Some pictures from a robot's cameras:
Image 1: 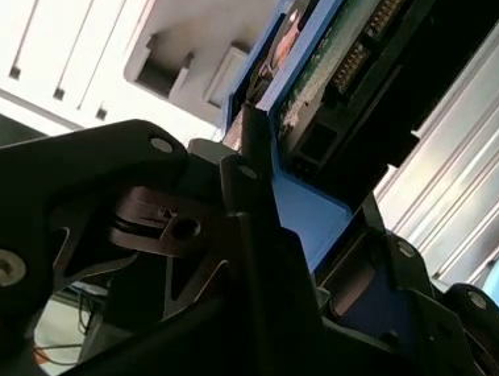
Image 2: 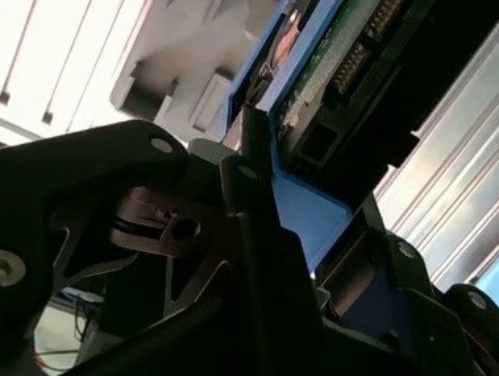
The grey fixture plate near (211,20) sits 43.3 centimetres from the camera.
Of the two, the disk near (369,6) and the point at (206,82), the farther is the point at (206,82).
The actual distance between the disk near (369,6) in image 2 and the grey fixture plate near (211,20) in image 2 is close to 32.8 centimetres.
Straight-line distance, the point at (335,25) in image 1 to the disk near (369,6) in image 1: 2.1 centimetres.
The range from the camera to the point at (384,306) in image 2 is 11.0 centimetres.
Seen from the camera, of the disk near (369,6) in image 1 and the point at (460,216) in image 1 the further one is the point at (460,216) in image 1.
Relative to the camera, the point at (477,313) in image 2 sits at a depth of 11.5 centimetres.
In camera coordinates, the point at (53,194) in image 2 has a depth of 8.5 centimetres.
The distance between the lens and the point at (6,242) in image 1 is 7.4 centimetres.
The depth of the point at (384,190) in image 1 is 52.4 centimetres.
